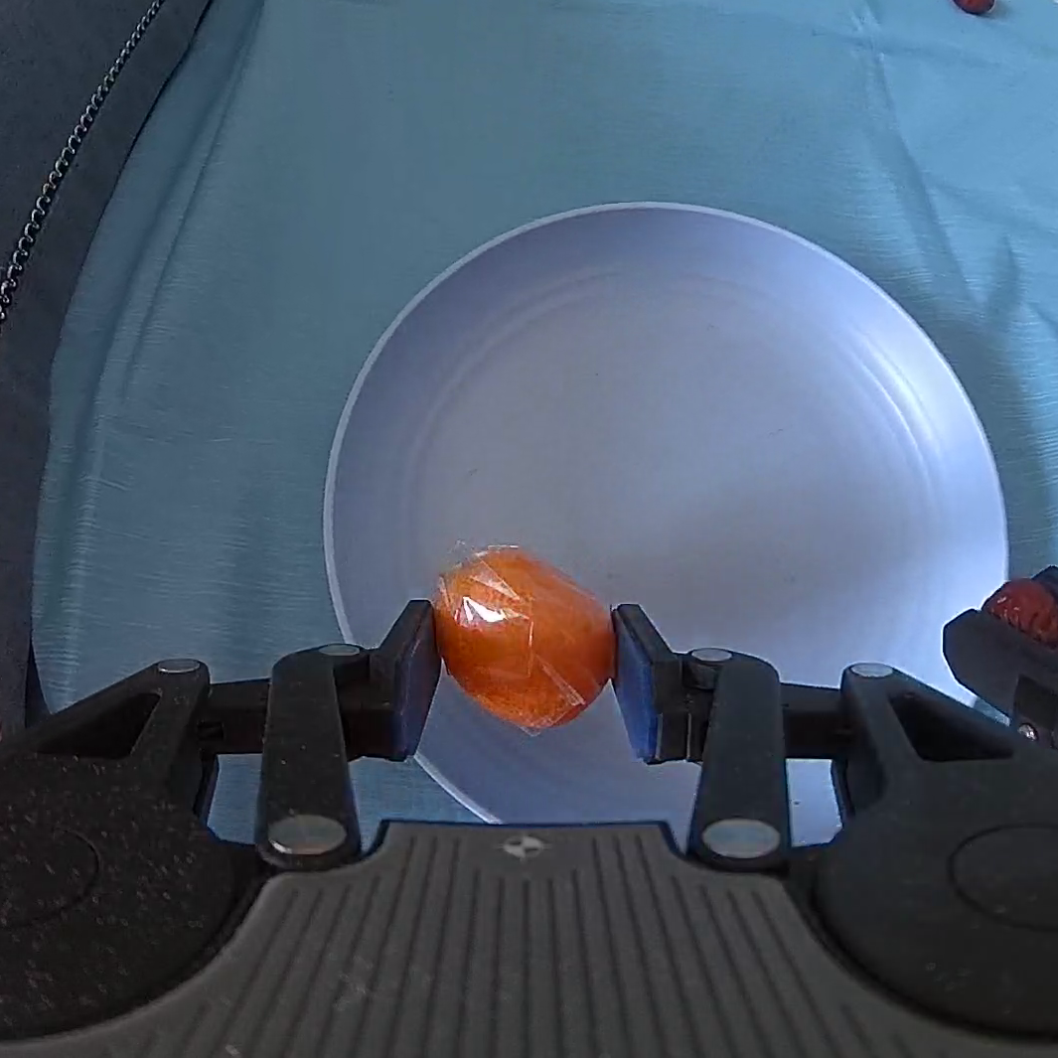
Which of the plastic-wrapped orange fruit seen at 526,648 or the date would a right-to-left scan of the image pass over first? the date
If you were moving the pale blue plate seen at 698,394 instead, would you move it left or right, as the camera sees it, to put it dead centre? left
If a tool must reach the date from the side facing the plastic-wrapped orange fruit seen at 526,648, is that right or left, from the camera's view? left
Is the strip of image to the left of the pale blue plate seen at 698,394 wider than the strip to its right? yes
